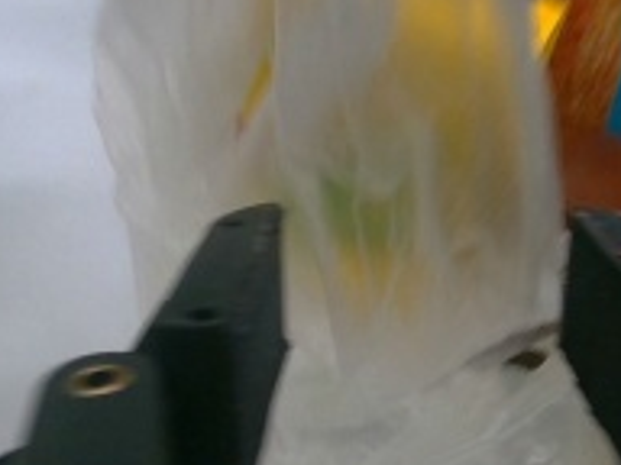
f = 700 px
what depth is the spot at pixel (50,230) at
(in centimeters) Close to 23.0 cm.
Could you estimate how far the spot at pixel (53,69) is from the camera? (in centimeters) It's 29.4 cm away.
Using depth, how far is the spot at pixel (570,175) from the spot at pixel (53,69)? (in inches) Around 8.3 in.
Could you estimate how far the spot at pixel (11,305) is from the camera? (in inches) About 8.1 in.
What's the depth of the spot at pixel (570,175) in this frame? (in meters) I'd estimate 0.199 m.
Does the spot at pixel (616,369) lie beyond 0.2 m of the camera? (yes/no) no
